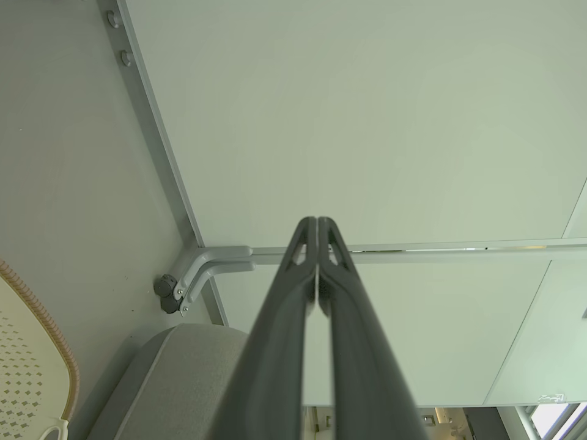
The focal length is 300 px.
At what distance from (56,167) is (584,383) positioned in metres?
2.10

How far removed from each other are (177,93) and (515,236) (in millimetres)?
1035

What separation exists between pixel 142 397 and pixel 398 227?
758 mm

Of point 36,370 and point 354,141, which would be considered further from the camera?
point 354,141

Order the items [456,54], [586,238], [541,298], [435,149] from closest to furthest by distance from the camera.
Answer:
[456,54] → [435,149] → [586,238] → [541,298]

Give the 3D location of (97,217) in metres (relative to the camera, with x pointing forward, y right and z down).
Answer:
(0.667, -0.426, -0.007)

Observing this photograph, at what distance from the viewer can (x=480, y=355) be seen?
1.20m

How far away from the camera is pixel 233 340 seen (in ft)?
2.35

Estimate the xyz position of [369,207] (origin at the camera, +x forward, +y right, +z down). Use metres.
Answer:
(0.862, 0.225, -0.038)

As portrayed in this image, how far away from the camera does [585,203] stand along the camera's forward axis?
30.52 inches

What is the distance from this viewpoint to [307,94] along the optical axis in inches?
27.67

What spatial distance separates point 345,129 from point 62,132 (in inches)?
23.73

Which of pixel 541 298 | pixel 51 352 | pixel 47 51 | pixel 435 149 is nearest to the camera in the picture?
pixel 51 352

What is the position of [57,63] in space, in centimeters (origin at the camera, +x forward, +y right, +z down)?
(56.2, -45.0, -29.8)

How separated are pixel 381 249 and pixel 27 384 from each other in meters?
0.85

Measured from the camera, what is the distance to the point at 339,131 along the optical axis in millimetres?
746

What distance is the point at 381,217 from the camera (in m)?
0.88

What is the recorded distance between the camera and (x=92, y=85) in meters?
0.65

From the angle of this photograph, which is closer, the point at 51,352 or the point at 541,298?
the point at 51,352

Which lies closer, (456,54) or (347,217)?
(456,54)

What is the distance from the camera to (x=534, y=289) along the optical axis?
3.189ft

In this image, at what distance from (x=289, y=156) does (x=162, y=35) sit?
1.306 feet

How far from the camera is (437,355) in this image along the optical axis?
122.6 centimetres
